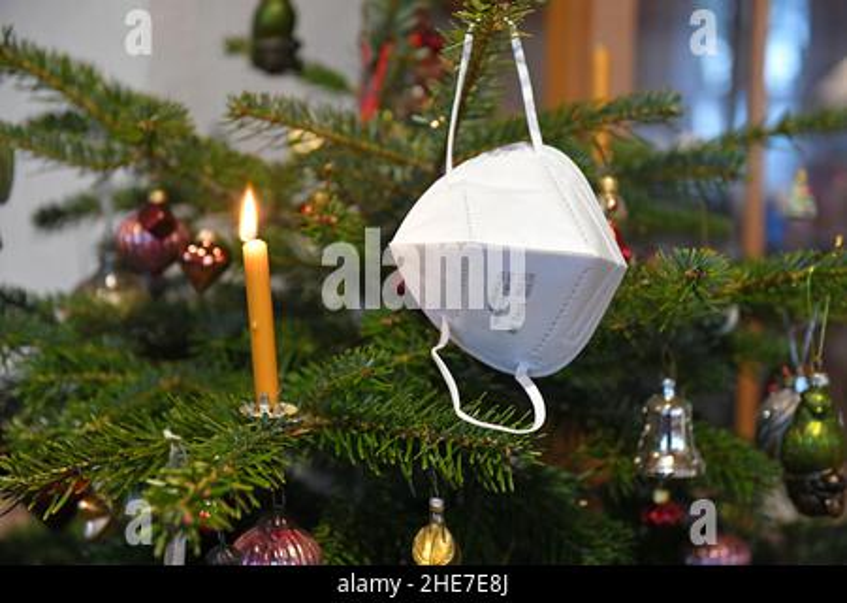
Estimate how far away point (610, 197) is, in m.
0.655
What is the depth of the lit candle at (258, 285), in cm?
52.1
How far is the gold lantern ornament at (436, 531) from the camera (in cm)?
55.8
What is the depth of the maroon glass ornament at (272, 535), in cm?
54.5
